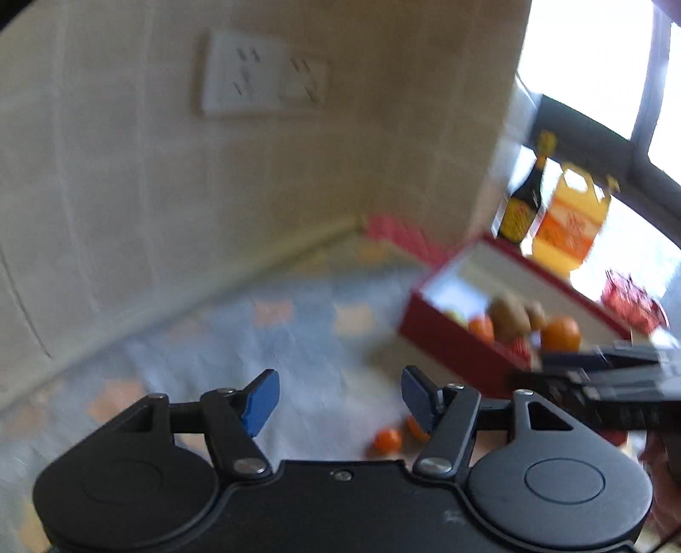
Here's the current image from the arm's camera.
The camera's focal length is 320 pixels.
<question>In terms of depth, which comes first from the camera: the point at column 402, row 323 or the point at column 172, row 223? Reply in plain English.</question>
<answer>the point at column 172, row 223</answer>
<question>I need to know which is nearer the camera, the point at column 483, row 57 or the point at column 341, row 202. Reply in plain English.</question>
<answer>The point at column 483, row 57 sits closer.</answer>
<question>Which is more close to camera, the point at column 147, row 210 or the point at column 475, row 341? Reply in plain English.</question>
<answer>That would be the point at column 147, row 210.</answer>
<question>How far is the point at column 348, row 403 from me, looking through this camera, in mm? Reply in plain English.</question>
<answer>About 282 mm.</answer>
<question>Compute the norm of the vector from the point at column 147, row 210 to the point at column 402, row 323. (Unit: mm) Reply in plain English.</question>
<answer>Somewhere around 288 mm.</answer>
